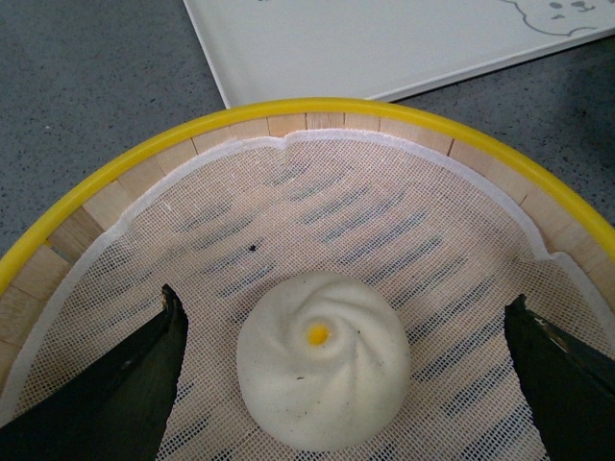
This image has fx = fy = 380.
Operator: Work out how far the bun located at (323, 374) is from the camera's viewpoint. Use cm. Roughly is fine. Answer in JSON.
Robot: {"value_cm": 11}
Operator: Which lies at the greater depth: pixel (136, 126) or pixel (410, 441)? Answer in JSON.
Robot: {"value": "pixel (136, 126)"}
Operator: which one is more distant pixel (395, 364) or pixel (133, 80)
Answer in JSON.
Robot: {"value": "pixel (133, 80)"}
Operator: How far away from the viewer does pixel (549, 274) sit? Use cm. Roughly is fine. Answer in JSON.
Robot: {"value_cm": 15}
